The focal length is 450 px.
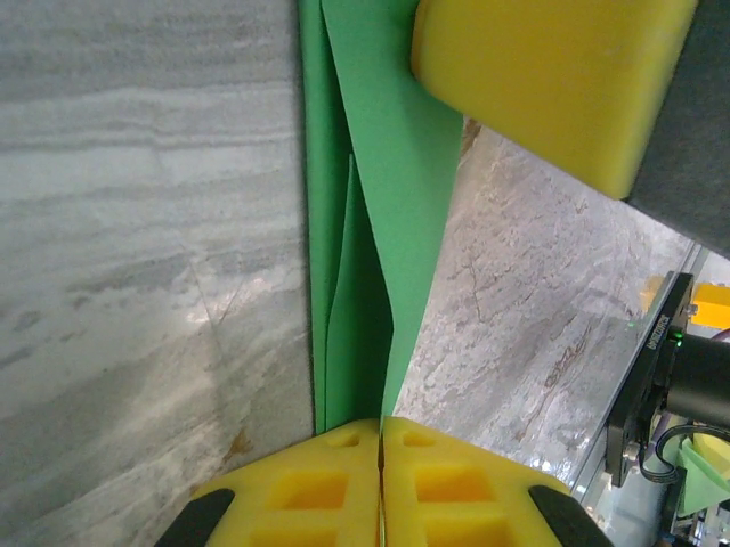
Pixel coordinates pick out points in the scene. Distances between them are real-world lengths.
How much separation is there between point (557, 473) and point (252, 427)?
0.632 ft

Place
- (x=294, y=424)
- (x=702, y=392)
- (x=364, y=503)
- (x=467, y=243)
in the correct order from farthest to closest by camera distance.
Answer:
(x=702, y=392) > (x=467, y=243) > (x=294, y=424) > (x=364, y=503)

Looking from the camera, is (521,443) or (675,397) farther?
(675,397)

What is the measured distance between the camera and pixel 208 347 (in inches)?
2.57

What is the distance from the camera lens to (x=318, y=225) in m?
0.074

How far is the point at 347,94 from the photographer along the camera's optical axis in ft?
0.237

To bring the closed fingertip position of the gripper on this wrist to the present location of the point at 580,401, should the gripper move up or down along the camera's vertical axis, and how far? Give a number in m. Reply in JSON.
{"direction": "down", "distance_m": 0.029}

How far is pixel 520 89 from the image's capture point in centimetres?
6.4

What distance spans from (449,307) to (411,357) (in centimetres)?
1.8

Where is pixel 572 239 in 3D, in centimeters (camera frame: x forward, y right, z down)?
(17.1, 7.7, -1.3)

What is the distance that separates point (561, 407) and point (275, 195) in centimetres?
18.1

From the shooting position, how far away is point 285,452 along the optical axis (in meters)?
0.075

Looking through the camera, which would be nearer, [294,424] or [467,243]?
[294,424]

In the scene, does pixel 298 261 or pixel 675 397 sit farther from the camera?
pixel 675 397

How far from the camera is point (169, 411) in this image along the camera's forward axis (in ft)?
0.205

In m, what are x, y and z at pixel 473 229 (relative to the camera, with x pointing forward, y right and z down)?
(0.115, 0.027, -0.011)

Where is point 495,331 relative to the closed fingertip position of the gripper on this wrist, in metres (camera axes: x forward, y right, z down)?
(0.042, 0.036, -0.018)

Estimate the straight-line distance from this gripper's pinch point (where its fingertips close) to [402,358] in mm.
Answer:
18

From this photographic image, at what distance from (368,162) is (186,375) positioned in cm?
4.5

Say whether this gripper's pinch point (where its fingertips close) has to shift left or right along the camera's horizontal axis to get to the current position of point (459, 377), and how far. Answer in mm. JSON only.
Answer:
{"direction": "right", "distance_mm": 23}

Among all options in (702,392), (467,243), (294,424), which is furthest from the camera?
(702,392)

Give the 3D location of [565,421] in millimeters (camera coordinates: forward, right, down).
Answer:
(209, 91, 69)

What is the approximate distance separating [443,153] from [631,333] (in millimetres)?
252

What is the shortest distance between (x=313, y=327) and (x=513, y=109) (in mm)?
48

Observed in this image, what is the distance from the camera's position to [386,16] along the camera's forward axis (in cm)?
7.4

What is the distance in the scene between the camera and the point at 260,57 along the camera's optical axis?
63 mm

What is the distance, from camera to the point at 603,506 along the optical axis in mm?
307
